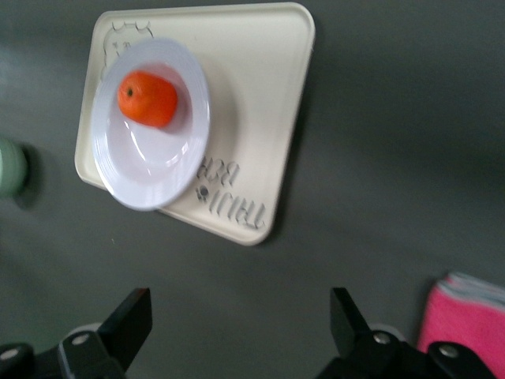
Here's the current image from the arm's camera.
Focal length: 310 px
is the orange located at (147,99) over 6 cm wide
yes
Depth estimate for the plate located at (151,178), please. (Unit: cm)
43.0 cm
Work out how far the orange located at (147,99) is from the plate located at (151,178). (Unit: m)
0.111 m
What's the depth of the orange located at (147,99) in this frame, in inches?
14.6 in
